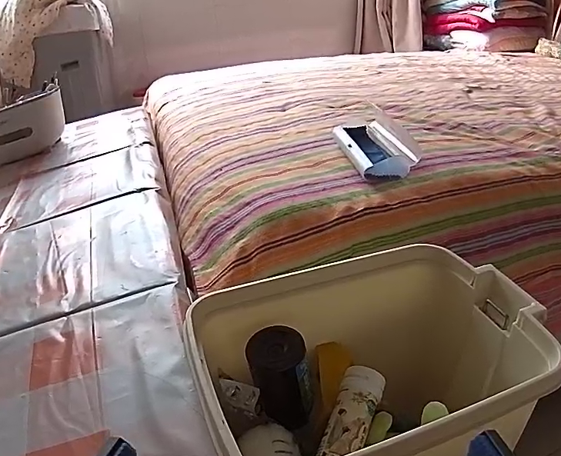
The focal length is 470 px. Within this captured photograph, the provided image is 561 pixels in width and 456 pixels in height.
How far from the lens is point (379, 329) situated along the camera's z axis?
0.378 metres

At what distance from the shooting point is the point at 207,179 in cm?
60.4

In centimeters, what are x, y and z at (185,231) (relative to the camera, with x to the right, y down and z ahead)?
(-11.0, 0.2, 54.7)

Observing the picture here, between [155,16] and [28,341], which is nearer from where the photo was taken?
[28,341]

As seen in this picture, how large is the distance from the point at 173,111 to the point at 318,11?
2.155 metres

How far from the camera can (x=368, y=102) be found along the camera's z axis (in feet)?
2.830

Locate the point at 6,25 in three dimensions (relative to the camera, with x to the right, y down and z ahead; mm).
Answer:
(-1244, -986, 1776)

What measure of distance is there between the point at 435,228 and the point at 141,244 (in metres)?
0.299

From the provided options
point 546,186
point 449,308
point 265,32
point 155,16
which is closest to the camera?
point 449,308

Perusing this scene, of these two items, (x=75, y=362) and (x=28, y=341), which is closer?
(x=75, y=362)

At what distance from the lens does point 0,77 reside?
6.030ft

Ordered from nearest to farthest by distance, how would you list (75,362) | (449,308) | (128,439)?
1. (128,439)
2. (75,362)
3. (449,308)

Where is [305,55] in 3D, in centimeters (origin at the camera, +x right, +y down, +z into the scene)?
(15.2, -112.6, 293.4)

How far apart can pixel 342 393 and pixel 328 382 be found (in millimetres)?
25

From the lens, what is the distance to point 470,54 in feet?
5.860

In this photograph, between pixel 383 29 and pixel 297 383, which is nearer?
pixel 297 383

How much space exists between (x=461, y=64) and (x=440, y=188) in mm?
1179

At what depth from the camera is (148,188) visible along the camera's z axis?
58.8cm

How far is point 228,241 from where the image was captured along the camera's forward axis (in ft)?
1.519

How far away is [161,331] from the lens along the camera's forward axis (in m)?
0.316

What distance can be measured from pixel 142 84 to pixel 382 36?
1.488 meters

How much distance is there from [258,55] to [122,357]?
2.813 metres

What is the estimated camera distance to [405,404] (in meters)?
0.409
